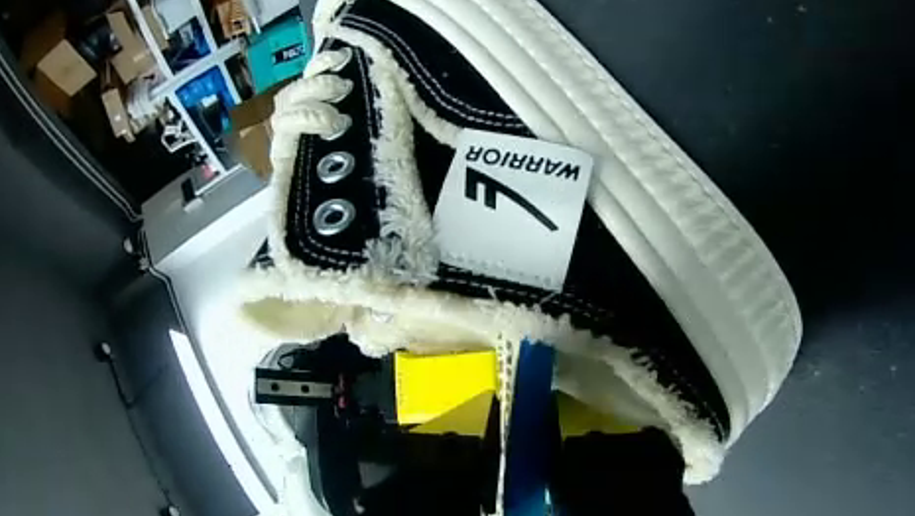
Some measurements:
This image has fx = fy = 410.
If I push the shoe from its left side, will it move away from the centre or toward the centre of the photo? away from the centre
If the column index for the white tag near (512,195) were accidentally copied from the shoe, would it be too small or too large, with columns numbered left to right? too large
